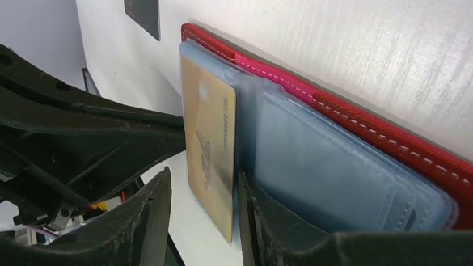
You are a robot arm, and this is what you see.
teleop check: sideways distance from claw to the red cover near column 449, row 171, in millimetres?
Roughly 59 millimetres to the right for the red cover.
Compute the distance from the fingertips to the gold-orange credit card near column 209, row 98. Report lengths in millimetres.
It's 37 millimetres.
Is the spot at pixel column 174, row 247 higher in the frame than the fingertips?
No.
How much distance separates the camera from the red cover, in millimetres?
71 millimetres.
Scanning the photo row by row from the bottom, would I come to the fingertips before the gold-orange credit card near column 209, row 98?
Yes.
